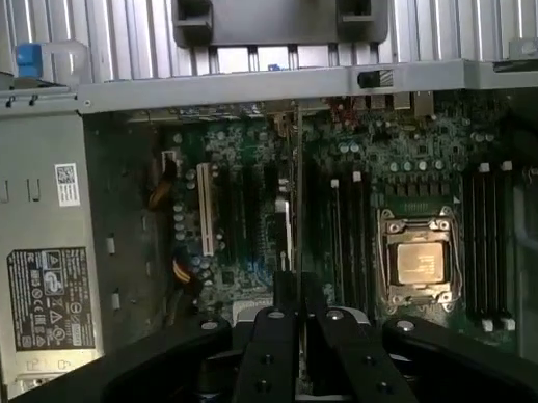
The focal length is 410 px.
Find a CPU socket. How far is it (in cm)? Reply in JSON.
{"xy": [417, 247], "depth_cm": 38.1}
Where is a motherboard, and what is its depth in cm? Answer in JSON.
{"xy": [407, 225], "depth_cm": 38.1}
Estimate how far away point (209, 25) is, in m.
0.377
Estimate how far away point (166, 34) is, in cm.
40.1
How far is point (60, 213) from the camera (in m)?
0.246
